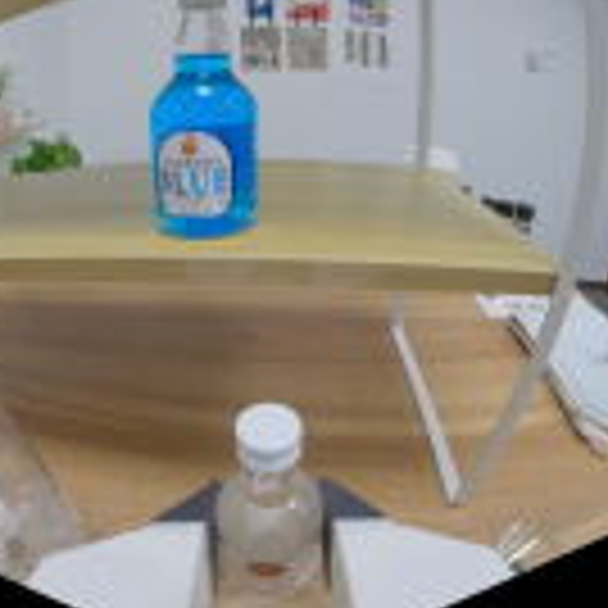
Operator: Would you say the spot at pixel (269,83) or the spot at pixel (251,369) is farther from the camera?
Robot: spot at pixel (269,83)
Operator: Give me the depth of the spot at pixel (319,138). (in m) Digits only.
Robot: 1.810
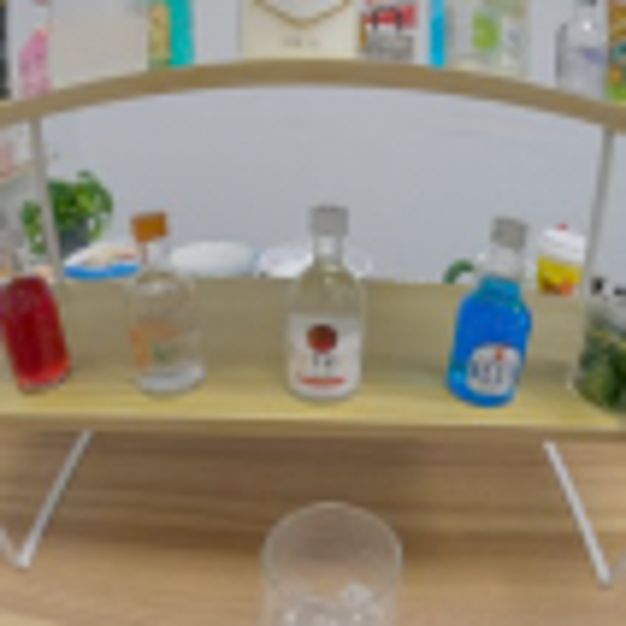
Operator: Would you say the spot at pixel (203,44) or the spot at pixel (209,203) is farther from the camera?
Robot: spot at pixel (209,203)
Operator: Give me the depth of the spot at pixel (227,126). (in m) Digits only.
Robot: 1.932
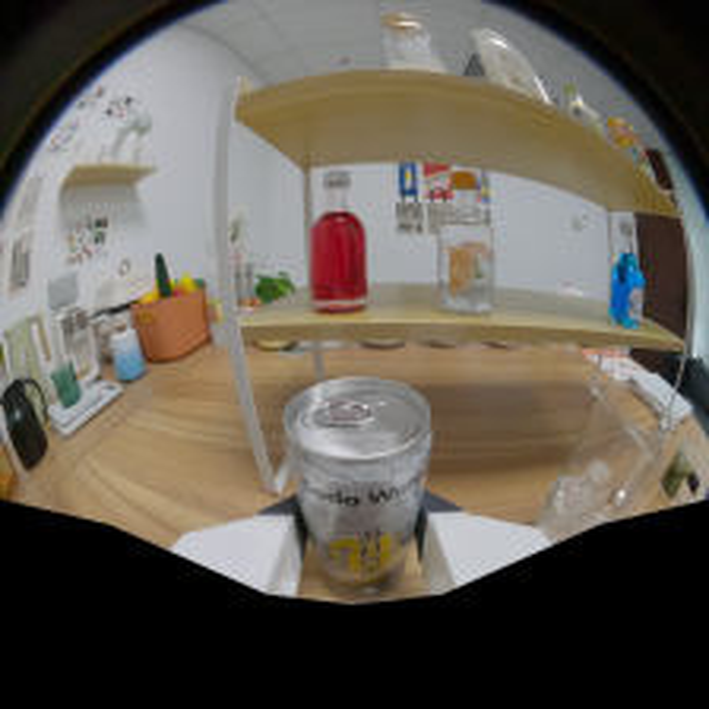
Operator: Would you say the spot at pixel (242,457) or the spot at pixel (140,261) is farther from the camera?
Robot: spot at pixel (140,261)
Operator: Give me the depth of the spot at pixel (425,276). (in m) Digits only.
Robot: 1.874
